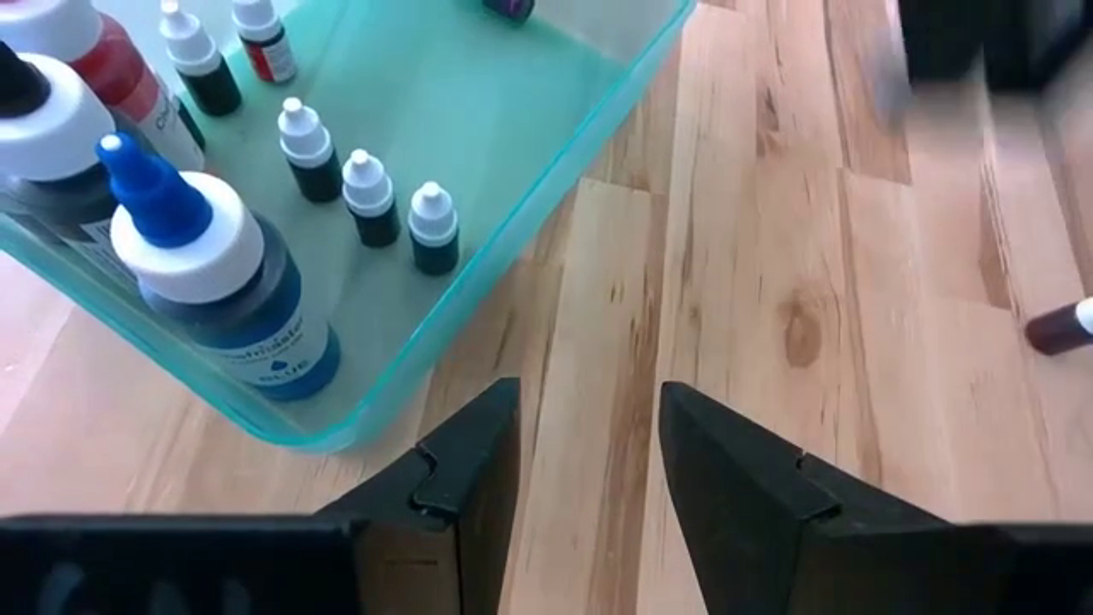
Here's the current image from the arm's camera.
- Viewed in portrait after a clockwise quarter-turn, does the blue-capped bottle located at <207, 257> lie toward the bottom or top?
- Top
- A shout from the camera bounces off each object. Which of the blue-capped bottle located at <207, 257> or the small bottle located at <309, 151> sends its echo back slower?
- The small bottle
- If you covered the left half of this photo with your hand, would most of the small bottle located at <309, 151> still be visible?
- No
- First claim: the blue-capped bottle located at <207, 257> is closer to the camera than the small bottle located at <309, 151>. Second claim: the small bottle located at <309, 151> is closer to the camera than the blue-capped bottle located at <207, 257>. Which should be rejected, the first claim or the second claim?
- The second claim
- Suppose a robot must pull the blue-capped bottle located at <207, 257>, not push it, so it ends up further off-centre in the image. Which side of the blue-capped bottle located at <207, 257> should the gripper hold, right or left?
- Left
